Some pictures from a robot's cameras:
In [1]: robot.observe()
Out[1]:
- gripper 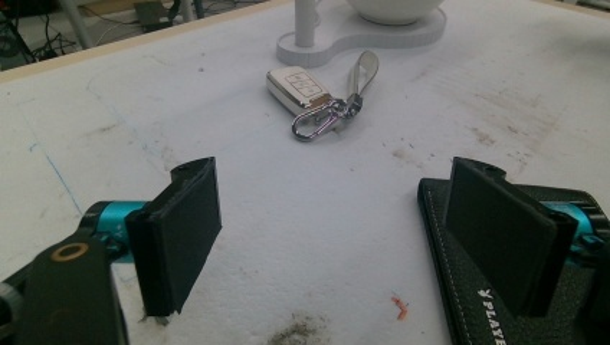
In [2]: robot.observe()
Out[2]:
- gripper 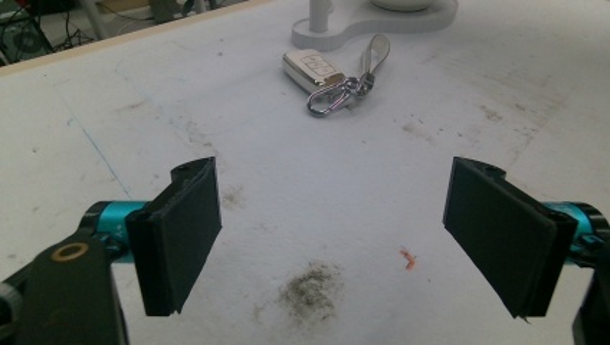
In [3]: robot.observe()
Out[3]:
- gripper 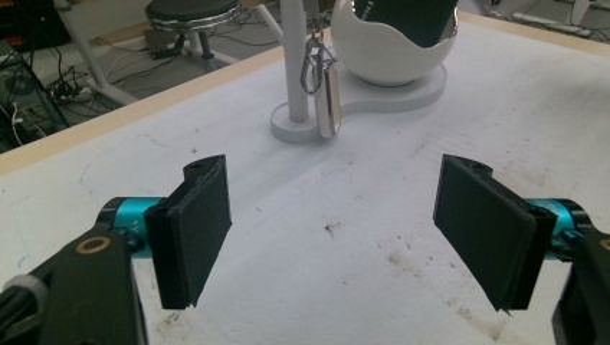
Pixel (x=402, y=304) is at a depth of 19.2 cm.
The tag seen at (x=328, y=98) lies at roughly 27.5 cm from the camera.
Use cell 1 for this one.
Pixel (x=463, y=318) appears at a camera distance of 13.8 cm.
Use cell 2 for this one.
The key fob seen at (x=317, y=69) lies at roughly 26.7 cm from the camera.
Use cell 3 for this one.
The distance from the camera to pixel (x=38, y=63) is 192.2 cm.
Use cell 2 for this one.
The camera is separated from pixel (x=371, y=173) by 20.6 cm.
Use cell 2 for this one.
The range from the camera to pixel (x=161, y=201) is 7.5 cm.
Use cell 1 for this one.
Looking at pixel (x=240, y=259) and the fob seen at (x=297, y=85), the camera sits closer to pixel (x=240, y=259).
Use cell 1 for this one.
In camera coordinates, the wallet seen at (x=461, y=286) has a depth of 14.8 cm.
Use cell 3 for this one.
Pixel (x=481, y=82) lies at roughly 39.2 cm from the camera.
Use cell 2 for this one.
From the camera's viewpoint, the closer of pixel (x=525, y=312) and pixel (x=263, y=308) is pixel (x=525, y=312).
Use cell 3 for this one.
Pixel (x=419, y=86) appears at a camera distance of 35.9 cm.
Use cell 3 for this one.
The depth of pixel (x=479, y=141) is 30.6 cm.
